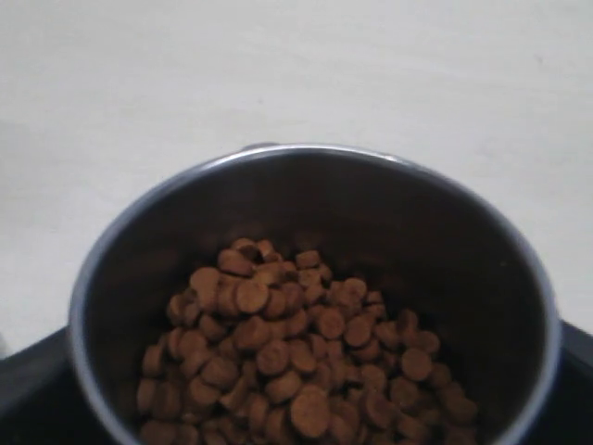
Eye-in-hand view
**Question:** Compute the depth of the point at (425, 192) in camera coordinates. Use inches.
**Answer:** ~4.3 in.

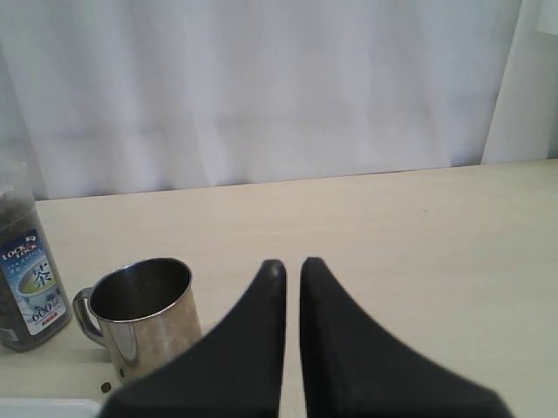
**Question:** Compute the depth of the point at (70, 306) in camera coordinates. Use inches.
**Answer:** ~17.7 in.

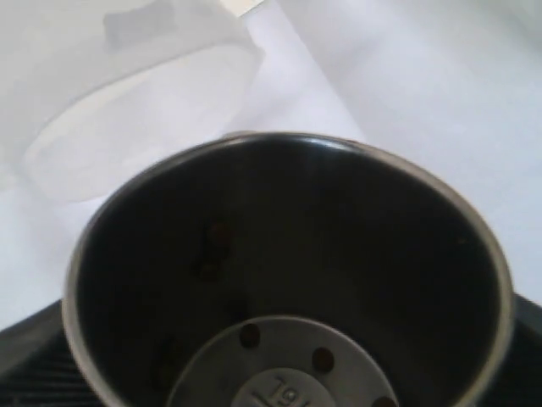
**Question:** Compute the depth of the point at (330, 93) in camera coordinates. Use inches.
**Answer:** ~17.9 in.

